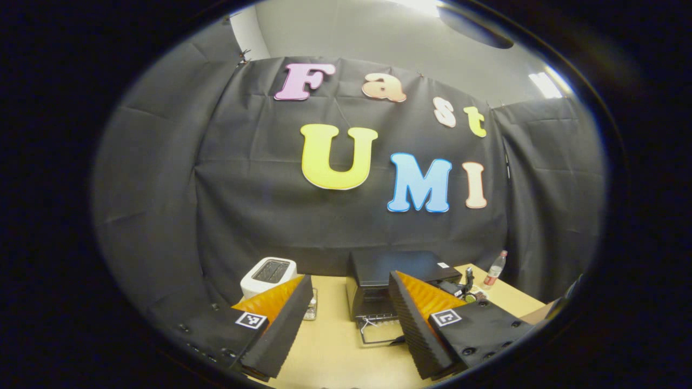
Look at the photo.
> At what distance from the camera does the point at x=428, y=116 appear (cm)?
80.8 cm
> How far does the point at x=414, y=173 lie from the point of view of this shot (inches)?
31.5 in
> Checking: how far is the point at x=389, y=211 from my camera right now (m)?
0.788 m
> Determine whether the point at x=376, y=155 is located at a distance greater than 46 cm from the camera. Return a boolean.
true
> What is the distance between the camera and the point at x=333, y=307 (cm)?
50.1 cm
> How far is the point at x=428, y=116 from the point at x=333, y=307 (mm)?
1149 mm
